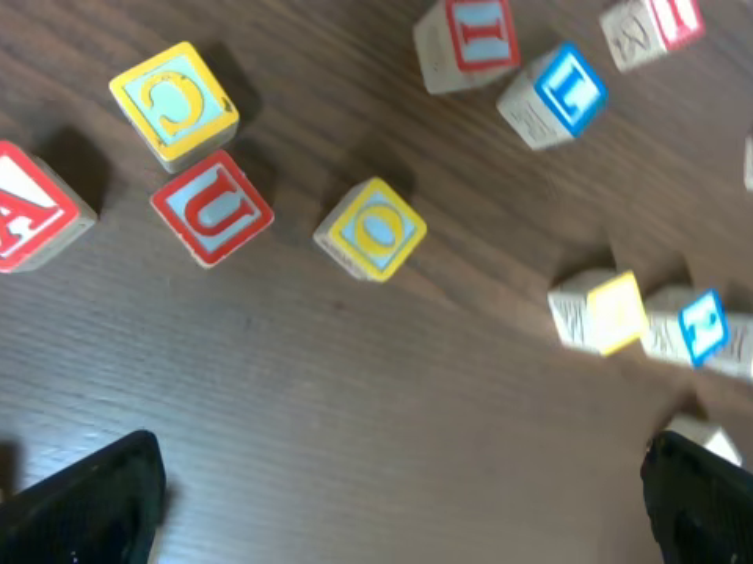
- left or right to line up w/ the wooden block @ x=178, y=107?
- Left
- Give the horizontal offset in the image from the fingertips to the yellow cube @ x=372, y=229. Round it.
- 1 cm left
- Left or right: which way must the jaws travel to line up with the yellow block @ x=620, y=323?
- Right
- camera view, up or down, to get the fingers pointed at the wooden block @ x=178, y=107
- Up
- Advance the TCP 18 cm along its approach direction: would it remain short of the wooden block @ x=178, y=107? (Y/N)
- N
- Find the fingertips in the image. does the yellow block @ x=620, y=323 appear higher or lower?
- Higher
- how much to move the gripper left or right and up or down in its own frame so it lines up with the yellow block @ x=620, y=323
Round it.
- 10 cm right; 5 cm down
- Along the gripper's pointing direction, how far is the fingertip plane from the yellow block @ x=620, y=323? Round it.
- 13 cm
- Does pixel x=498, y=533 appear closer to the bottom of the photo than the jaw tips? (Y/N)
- Y
